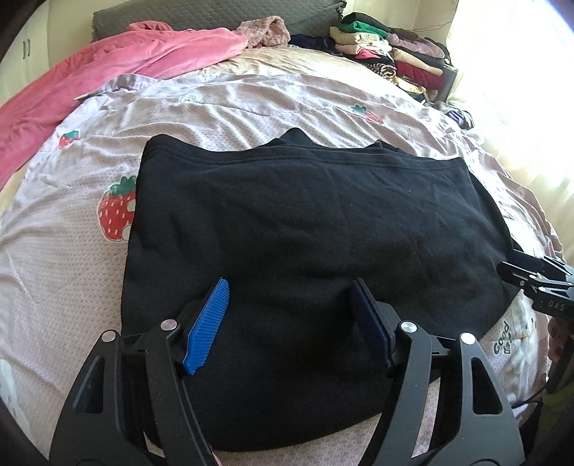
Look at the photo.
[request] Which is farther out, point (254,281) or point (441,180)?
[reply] Point (441,180).
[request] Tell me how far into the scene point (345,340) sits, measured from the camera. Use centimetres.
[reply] 9.8 cm.
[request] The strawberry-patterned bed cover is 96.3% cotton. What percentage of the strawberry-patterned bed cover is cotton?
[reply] 96.3%
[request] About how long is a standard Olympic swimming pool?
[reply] A standard Olympic swimming pool is 50 metres long.
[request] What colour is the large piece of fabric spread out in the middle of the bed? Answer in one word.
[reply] Black
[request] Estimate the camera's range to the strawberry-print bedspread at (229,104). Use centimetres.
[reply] 27.6 cm.
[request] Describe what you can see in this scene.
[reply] A large piece of black fabric is spread out on a bed with a pale, strawberry-patterned cover. A pink cloth lies across the far left of the bed, and a pile of folded fabrics is at the back right. Black gripper parts are visible along the bottom and right edges.
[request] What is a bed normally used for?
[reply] A bed is normally used for sleeping or resting on.
